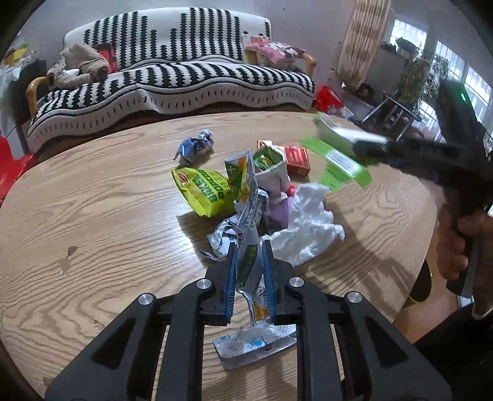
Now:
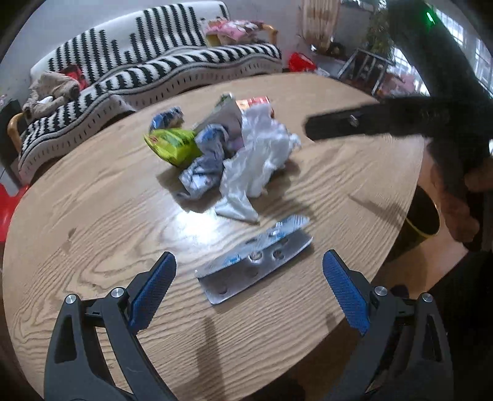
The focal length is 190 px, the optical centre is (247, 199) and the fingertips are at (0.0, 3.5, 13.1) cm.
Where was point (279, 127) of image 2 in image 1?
[327, 214]
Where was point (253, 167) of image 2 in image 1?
[290, 247]
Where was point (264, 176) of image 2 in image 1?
[299, 261]
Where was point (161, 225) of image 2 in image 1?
[179, 280]
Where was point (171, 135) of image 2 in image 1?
[204, 181]
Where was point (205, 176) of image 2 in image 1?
[236, 240]
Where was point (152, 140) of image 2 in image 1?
[182, 179]
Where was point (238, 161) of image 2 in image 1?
[278, 240]
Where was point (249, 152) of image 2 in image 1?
[292, 234]
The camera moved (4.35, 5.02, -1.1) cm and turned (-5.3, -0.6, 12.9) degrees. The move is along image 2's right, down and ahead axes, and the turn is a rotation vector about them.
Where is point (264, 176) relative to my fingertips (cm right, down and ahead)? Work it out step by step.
In image 1: (299, 261)
Lens distortion: small
With the camera's turn undone = (299, 261) rotated by (5.3, 0.6, -12.9) degrees = (310, 229)
Parallax in y = 229 - 176 = 53 px
Pixels from centre = 229 - 199 = 30 px
Depth = (focal length × move down - pixels from centre × move ahead) / parallax = (190 × 5.02 - 30 × (-1.1)) / 53 = (953.8 - (-33)) / 53 = 986.8 / 53 = 18.6 cm
Right of the camera = (x - centre x) × depth / focal length = (264 - 247) × 18.6 / 190 = 1.7 cm
Down from the camera = (y - centre y) × depth / focal length = (176 - 199) × 18.6 / 190 = -2.3 cm
Offset = (right, down, depth) - fingertips = (1.7, -2.3, 18.6) - (0.0, 3.5, 13.1) = (1.7, -5.8, 5.5) cm
Would the fingertips close on that exact spot? no
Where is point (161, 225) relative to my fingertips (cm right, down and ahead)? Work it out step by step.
In image 1: (179, 280)
Lens distortion: too large to triangulate
Depth ≈ 18.9 cm
Right of the camera ≈ -9.3 cm
Down from the camera ≈ 2.7 cm
Offset = (right, down, depth) - fingertips = (-9.3, 2.7, 18.9) - (0.0, 3.5, 13.1) = (-9.3, -0.8, 5.8) cm
Would the fingertips close on that exact spot? no
